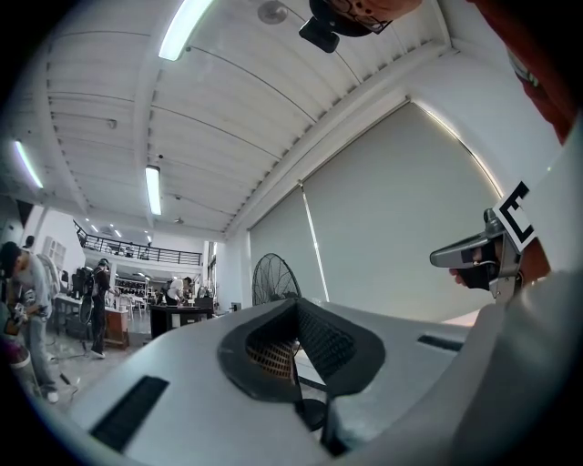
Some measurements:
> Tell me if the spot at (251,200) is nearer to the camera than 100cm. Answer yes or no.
no
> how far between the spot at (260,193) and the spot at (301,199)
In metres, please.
About 0.793m, straight-line.
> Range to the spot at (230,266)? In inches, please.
I'd estimate 120.8in.
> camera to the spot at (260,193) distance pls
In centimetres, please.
Looks like 227.3cm.
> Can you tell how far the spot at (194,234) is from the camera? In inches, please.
It's about 121.7in away.
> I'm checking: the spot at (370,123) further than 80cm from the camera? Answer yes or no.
yes
